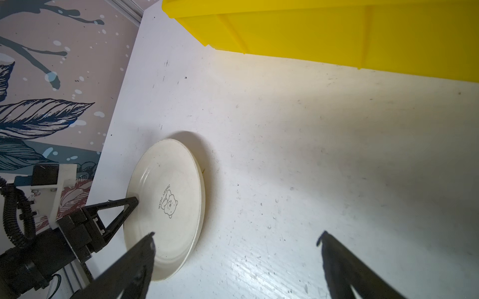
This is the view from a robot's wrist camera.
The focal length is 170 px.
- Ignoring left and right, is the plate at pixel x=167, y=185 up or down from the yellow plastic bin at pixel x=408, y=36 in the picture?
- down
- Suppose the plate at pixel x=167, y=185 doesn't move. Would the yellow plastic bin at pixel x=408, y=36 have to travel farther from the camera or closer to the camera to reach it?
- farther
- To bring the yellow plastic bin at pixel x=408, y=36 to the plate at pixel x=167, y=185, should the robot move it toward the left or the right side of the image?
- left
